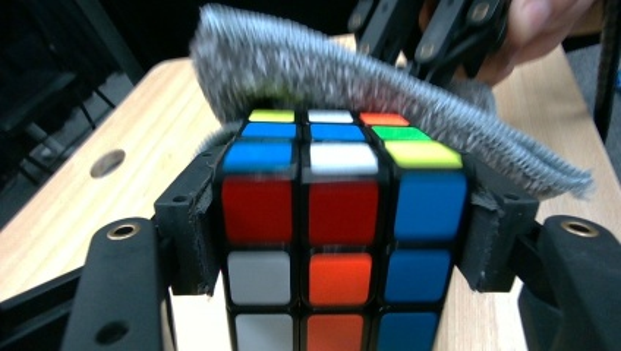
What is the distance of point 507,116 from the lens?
28.7 cm

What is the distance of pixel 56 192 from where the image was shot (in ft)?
1.32

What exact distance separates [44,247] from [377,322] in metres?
0.39

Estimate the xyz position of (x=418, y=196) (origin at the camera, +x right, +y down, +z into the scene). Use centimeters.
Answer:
(2.5, 0.5, 7.3)

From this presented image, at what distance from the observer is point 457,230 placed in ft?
0.25

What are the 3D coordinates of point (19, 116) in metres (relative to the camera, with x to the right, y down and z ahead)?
(-1.199, -0.246, 1.301)

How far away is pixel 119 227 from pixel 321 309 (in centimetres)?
5.4

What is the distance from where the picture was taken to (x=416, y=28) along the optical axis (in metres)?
0.17

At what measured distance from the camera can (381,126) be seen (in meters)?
0.09

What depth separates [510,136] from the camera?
0.377 feet

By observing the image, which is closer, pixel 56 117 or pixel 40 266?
pixel 40 266

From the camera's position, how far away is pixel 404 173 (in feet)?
0.23

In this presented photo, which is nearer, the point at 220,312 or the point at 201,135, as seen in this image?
the point at 220,312

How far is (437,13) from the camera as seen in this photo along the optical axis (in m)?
0.13

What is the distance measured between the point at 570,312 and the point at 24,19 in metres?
2.31

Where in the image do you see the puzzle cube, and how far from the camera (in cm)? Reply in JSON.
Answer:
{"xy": [340, 220], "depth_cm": 7.5}

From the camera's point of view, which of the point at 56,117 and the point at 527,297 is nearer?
the point at 527,297

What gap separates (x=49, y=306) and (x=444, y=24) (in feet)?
0.49
